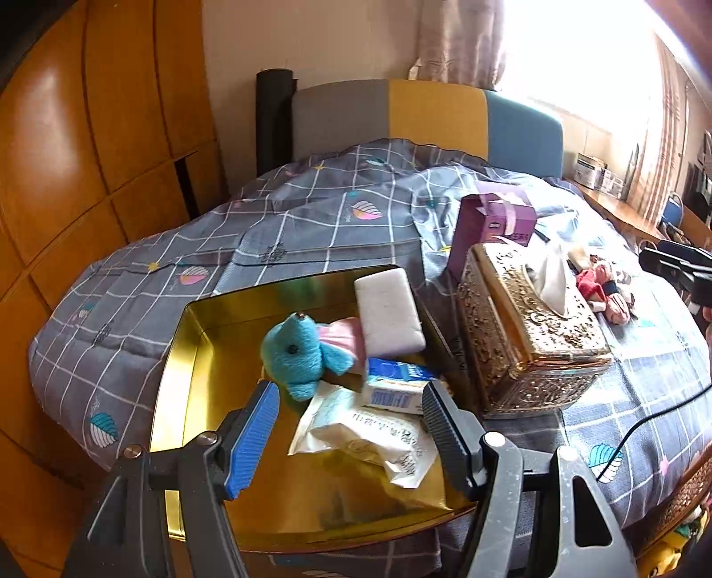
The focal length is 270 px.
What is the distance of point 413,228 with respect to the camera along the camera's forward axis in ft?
1.609

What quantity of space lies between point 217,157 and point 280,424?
1414mm

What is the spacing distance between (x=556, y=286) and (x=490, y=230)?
5.48 inches

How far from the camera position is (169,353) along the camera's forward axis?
250 millimetres

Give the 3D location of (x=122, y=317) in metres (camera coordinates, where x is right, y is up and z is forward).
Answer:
(-0.421, -0.013, 0.378)

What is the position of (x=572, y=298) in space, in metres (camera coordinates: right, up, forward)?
(0.214, 0.011, 0.198)

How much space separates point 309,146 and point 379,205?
0.586m

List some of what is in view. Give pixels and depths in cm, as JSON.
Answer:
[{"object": "grey checked quilt", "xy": [311, 222], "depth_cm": 51.5}, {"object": "ornate gold tissue box", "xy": [529, 329], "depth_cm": 17.7}, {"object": "white sponge", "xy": [389, 311], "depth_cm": 27.5}, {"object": "gold tray", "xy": [177, 378], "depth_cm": 25.4}, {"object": "white wipes packet", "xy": [369, 436], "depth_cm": 18.3}, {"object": "blue tissue pack", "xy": [395, 389], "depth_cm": 20.8}]

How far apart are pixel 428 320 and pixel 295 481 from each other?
0.198 metres

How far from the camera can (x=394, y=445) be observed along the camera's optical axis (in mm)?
182

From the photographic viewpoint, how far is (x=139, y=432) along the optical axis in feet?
0.745

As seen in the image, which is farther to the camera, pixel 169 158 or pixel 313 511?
pixel 169 158

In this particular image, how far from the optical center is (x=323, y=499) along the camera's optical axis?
193 mm

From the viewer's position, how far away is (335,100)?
0.817 metres

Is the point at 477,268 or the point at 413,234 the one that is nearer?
the point at 477,268

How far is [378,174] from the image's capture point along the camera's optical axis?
674 mm

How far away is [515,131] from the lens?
74.2cm

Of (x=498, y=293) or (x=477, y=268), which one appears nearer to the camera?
(x=498, y=293)
